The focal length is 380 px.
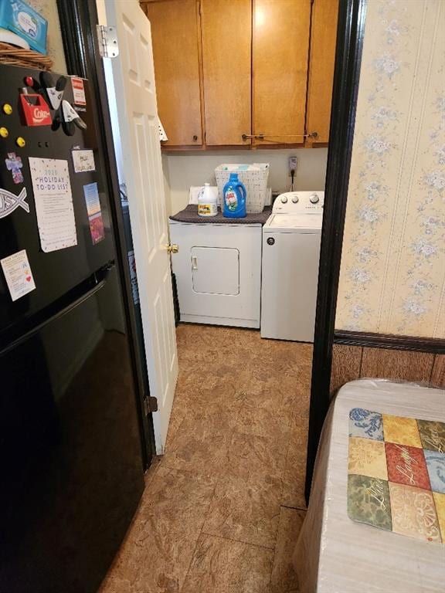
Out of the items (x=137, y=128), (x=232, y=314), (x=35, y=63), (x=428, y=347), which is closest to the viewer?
(x=35, y=63)

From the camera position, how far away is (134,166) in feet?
4.78

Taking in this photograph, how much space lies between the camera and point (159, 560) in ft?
4.77

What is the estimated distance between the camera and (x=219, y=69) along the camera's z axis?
2.73 meters

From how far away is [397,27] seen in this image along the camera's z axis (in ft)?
3.12

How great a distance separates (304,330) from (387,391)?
5.52ft

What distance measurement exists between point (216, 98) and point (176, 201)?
39.8 inches

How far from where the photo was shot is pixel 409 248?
1.13m

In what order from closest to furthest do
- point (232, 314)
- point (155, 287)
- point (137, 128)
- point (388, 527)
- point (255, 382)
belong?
point (388, 527), point (137, 128), point (155, 287), point (255, 382), point (232, 314)

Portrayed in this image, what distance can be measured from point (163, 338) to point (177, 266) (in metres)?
1.17

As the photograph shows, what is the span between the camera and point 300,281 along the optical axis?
2729 millimetres

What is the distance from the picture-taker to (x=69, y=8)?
45.1 inches

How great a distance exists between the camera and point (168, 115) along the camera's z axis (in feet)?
9.62

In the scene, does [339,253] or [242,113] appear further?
[242,113]

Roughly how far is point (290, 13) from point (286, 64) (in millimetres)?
291

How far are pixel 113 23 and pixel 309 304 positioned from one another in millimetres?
2053

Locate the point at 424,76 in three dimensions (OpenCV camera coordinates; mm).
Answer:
(513, -560, 974)

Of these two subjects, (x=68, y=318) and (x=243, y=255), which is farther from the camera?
(x=243, y=255)

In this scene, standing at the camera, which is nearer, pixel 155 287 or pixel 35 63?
pixel 35 63

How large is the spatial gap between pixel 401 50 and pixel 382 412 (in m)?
0.96

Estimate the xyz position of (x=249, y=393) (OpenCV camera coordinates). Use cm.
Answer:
(17, 60, 238)

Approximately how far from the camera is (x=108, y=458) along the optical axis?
132cm

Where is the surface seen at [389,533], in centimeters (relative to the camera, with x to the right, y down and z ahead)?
(34, 49, 79)
